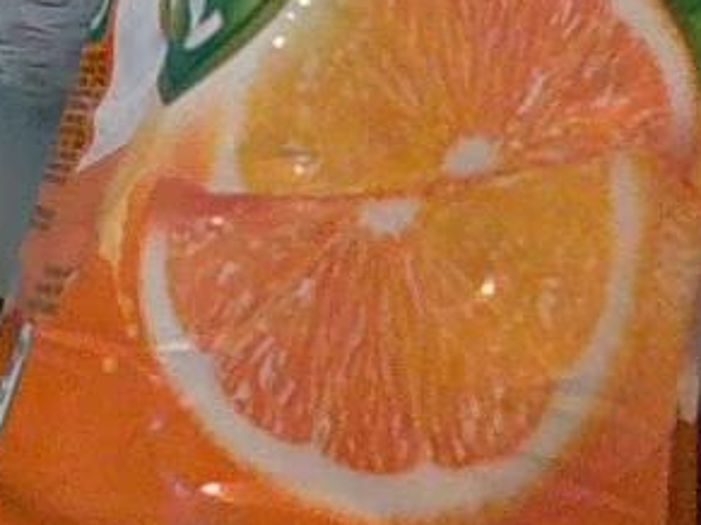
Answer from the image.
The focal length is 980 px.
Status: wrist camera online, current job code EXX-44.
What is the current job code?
EXX-44
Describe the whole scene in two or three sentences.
A crinkled, glossy orange package fills most of the view, printed with citrus slices that have orange and reddish flesh and a pale rind. Part of a green shape with a white mark is at the top, and small dark print runs along the left side. A bit of grey background shows at the upper left, and the picture is blurry.
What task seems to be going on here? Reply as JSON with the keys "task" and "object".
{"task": "unclear, possibly approaching or handling a package", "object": "orange package with citrus slices printed on it"}
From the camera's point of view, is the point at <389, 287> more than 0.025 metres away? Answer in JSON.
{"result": true}
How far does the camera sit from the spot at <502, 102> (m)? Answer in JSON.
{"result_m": 0.063}
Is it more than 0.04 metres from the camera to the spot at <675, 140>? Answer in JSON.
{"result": true}
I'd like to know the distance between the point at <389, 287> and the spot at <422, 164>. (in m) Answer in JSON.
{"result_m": 0.008}
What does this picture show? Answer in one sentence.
It is a blurry close-up of a shiny orange package printed with a picture of a cut citrus fruit.
